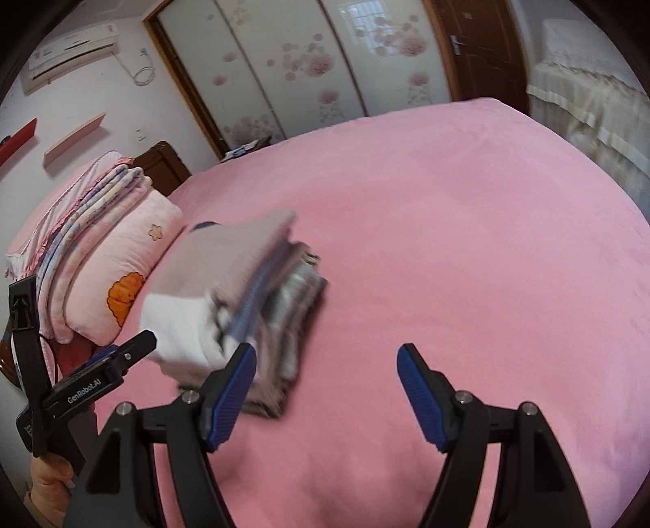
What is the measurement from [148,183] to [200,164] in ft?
4.44

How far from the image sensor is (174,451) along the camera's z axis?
0.05m

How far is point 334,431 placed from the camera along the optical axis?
0.25m

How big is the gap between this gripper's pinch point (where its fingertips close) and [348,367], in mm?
188

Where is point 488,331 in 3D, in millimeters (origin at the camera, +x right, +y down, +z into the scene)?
(200, 62, 255)

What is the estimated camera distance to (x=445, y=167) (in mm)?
523

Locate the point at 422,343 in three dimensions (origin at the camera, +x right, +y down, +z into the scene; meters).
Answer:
(0.118, 0.077, 0.284)

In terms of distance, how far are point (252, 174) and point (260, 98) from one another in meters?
1.18

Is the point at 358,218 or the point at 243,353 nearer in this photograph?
the point at 243,353

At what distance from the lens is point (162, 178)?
1329 millimetres

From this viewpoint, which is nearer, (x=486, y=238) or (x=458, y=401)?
(x=458, y=401)

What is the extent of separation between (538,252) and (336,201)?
0.45 meters

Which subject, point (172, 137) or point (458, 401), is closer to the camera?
point (458, 401)

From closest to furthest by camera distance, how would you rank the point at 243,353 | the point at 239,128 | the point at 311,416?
the point at 243,353, the point at 311,416, the point at 239,128

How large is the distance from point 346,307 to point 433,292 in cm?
13.0

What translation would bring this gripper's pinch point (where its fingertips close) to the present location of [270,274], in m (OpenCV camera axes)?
(-0.063, -0.044, 0.143)

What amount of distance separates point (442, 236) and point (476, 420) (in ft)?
1.21

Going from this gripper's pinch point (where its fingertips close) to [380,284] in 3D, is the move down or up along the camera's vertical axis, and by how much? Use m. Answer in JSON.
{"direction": "up", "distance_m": 0.032}

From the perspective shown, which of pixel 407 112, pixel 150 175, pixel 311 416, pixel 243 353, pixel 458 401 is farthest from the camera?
pixel 150 175

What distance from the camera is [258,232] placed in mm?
282

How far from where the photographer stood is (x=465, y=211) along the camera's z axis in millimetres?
399

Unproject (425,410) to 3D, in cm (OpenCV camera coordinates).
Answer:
(3.9, 5.2, 8.4)

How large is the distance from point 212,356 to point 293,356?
0.13 meters

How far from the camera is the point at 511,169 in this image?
429mm

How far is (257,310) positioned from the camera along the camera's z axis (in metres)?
0.24

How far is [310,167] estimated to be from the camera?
2.677 feet

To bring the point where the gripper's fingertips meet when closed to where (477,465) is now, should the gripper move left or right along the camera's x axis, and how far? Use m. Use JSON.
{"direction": "right", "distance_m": 0.044}
